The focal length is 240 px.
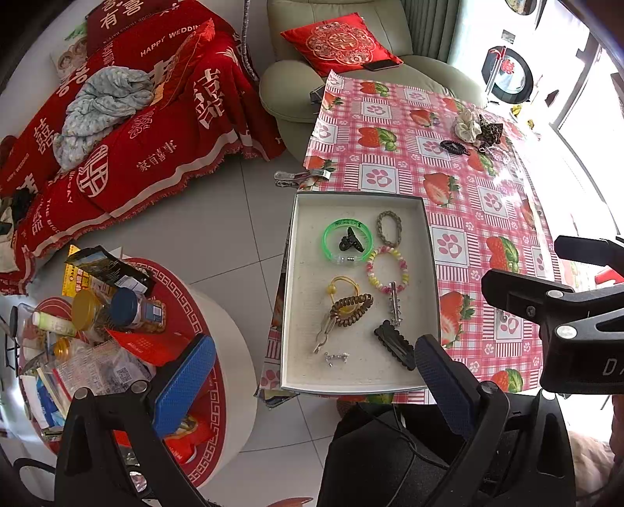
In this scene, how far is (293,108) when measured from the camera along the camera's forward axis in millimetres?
664

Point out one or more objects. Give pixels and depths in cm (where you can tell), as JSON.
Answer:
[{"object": "white tray", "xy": [307, 296], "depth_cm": 34.2}, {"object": "brown coil tie", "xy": [351, 307]}, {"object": "bench", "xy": [487, 194], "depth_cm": 39.4}, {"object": "green bangle", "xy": [336, 249]}, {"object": "black snap clip", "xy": [394, 344], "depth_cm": 30.6}, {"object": "braided band", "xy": [389, 228]}]

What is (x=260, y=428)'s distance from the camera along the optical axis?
29.22 inches

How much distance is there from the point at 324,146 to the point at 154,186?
96.1 cm

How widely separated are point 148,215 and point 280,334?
122.0 cm

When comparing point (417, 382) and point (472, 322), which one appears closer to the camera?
point (417, 382)

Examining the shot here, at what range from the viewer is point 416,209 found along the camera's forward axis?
375 mm

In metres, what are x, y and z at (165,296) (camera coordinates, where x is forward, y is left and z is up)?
(0.571, 0.413, -0.084)

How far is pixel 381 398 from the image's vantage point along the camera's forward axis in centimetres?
28.4

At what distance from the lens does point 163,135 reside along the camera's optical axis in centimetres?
76.8

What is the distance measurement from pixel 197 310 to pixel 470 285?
1.974 ft

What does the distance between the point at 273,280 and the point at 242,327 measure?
0.220 meters

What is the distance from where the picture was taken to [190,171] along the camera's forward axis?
0.969 meters

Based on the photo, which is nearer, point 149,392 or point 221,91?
point 149,392

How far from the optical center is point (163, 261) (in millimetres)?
992

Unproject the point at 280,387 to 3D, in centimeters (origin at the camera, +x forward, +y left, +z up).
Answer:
(26.9, 4.2, -14.9)

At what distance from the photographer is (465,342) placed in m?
0.307
